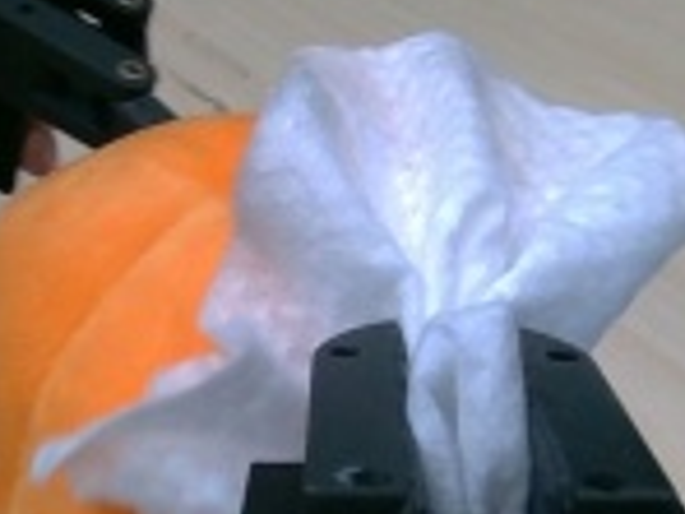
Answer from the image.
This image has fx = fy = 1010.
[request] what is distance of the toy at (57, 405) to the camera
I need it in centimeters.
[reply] 11.2
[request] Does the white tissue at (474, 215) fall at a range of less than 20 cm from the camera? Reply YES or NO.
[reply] YES.
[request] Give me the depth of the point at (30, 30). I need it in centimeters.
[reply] 19.4
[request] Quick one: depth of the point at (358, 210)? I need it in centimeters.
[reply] 10.2
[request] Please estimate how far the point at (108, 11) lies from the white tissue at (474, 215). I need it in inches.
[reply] 5.0
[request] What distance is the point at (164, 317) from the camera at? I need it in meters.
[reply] 0.114
